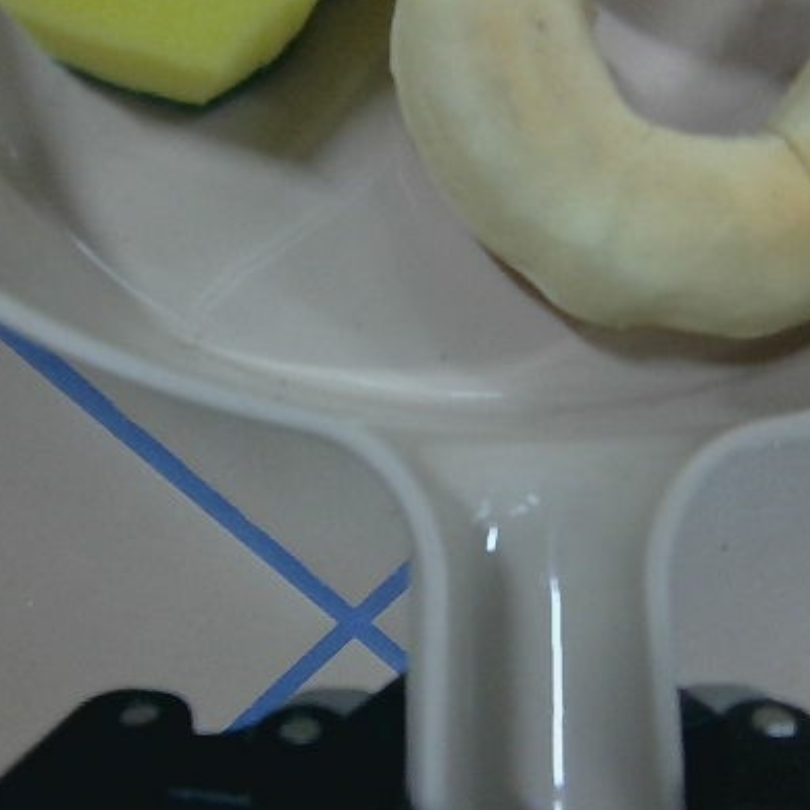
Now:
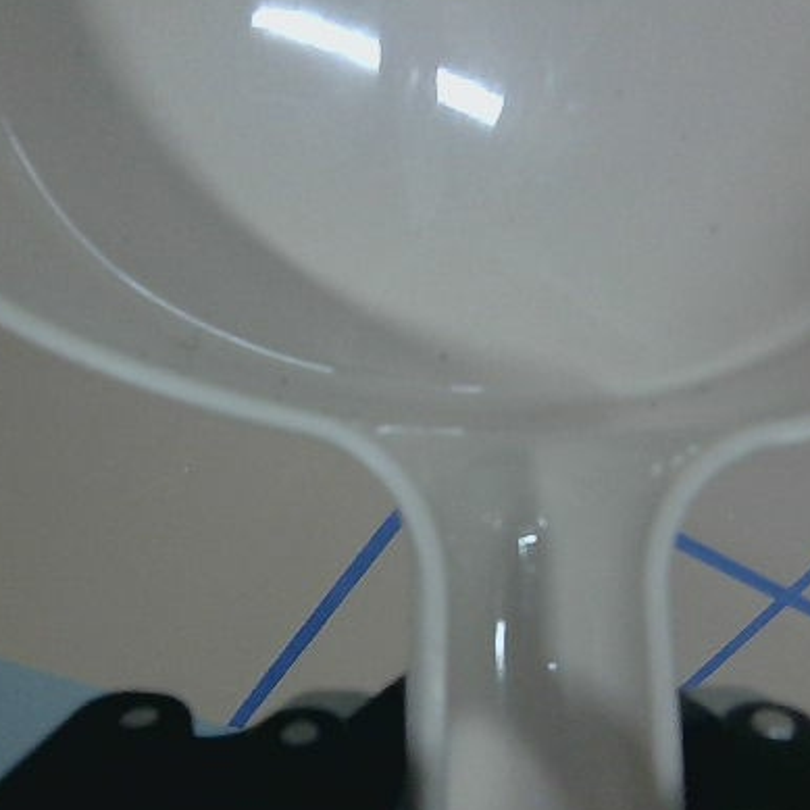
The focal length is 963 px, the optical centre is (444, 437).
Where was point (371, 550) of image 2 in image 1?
hidden
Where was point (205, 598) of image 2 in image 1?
hidden
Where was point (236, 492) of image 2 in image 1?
[114, 631]
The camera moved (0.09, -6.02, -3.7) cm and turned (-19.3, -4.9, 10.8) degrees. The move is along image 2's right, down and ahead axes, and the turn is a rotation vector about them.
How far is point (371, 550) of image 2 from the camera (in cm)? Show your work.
In image 1: hidden, so can't triangulate
Depth ≈ 46.7 cm
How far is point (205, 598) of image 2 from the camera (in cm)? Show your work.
In image 1: hidden, so can't triangulate
Depth ≈ 46.8 cm
